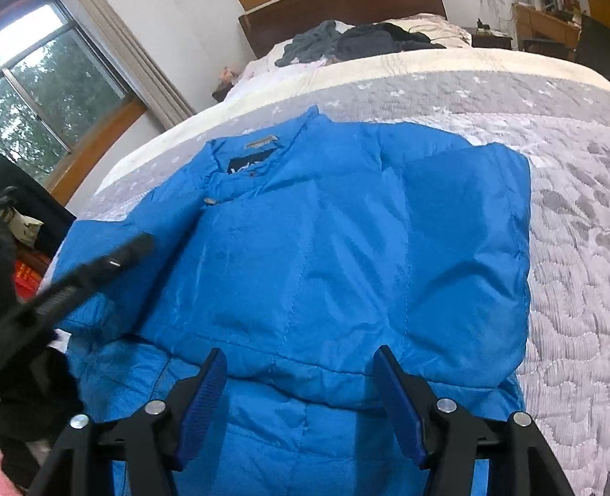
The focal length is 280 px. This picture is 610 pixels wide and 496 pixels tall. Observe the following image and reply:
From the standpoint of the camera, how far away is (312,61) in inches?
65.10

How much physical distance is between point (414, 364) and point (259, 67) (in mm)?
2440

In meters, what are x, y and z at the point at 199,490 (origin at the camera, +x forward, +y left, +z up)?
(0.102, 0.059, -0.132)

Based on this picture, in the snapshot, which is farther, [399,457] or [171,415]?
[399,457]

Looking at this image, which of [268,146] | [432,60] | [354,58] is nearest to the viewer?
[268,146]

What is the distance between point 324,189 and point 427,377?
15.2 centimetres

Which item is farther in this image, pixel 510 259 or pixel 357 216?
pixel 357 216

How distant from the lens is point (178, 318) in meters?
0.191

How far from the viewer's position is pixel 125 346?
202 millimetres

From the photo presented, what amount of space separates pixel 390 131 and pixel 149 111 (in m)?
2.170

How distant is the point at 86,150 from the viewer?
1.291 meters

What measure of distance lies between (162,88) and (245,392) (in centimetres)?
225.8

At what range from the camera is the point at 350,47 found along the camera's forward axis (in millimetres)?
522

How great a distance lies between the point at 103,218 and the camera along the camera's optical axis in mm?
495

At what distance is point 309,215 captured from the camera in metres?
0.203

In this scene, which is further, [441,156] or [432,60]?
[432,60]

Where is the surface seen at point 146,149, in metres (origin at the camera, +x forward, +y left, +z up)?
(0.675, 0.448, 0.295)

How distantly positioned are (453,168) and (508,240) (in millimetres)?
63

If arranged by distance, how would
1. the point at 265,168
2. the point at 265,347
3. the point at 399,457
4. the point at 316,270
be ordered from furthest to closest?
1. the point at 265,168
2. the point at 316,270
3. the point at 265,347
4. the point at 399,457

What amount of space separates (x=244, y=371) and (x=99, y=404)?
160 millimetres

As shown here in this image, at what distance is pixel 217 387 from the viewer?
0.328 ft

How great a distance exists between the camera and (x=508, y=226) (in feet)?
0.371

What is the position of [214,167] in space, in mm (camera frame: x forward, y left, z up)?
(328, 112, 103)
